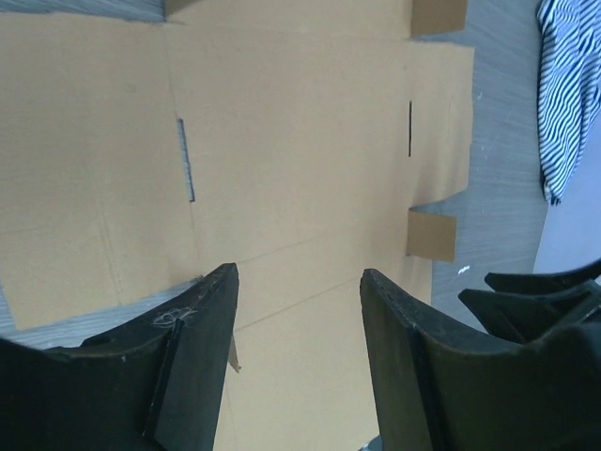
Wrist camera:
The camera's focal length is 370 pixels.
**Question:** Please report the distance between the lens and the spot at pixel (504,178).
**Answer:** 0.570 m.

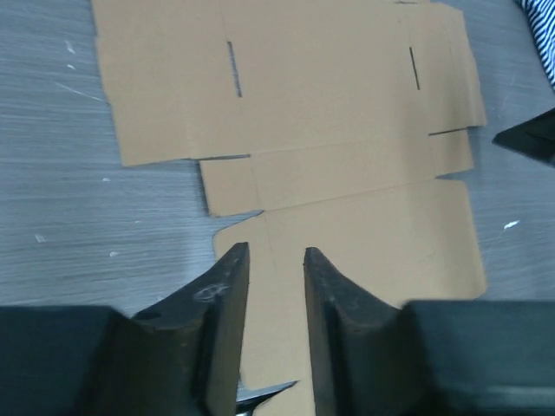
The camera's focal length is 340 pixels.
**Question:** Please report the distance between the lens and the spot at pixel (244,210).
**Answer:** 0.339 m.

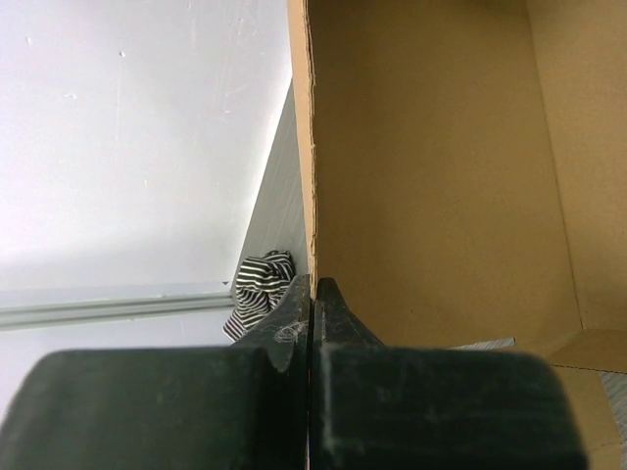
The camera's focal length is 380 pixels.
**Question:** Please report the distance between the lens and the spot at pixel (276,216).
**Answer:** 0.631 m.

